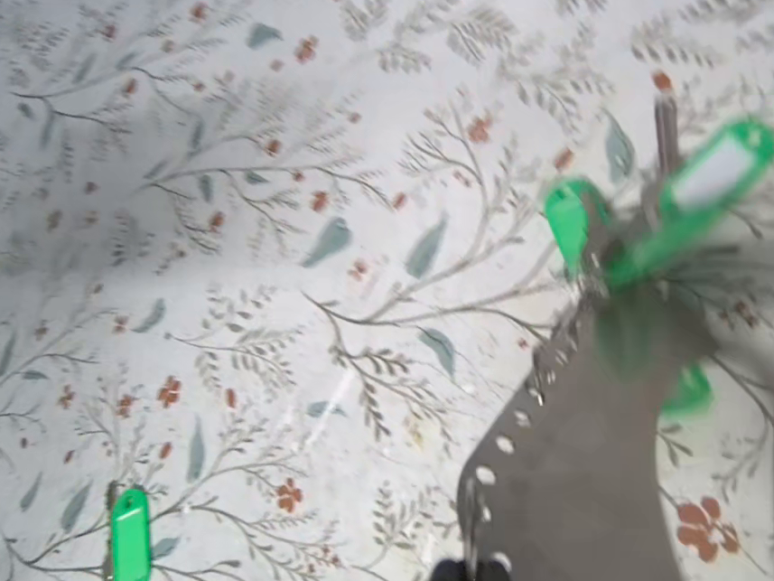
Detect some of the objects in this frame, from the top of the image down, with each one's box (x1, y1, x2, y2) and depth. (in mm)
green plastic object: [544, 178, 611, 277], 257 mm
green plastic object: [661, 364, 713, 417], 214 mm

